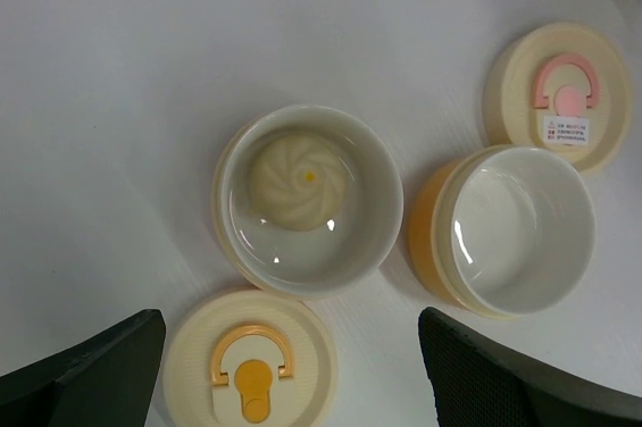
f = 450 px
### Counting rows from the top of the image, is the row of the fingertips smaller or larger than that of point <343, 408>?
Smaller

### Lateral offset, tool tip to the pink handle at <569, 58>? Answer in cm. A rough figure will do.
Right by 21 cm

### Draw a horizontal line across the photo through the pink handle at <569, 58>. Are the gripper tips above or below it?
Below

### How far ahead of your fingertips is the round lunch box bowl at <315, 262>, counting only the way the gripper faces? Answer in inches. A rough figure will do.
4 in

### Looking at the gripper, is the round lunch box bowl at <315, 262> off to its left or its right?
Right

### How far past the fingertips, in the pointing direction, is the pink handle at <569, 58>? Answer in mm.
243 mm

